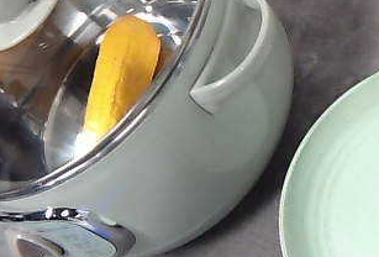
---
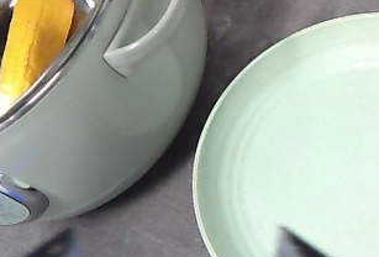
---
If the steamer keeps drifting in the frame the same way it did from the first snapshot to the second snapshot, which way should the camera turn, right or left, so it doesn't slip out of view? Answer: left
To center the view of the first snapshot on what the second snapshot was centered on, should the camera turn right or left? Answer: right
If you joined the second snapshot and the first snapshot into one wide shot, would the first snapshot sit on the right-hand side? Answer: no
